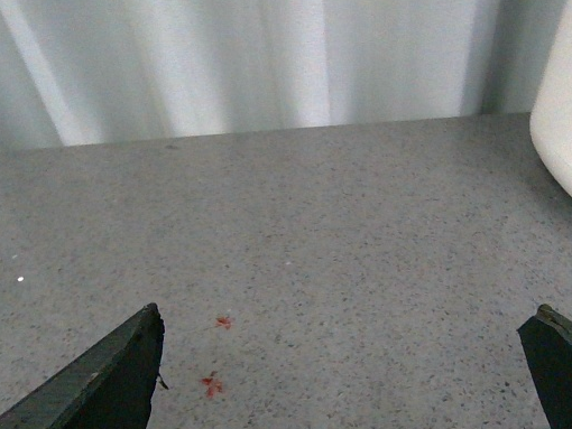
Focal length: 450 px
Input: how far away is point (249, 188) from the camera in this shot
In metres, please. No need to be exact.
Output: 0.44 m.
Input: How far back from the lens is point (215, 268) in metres? No need to be exact.
Output: 0.35 m.
Input: Tell me how far into the scene point (431, 0) sits, measured from the camera. In metres, please. No need to be exact.
Output: 0.45 m.
Input: Give me the depth of point (162, 48). In metres, please. No need to be exact.
Output: 0.49 m.
Input: Let me know the depth of point (450, 84). In metres, please. No need to be exact.
Output: 0.50 m.
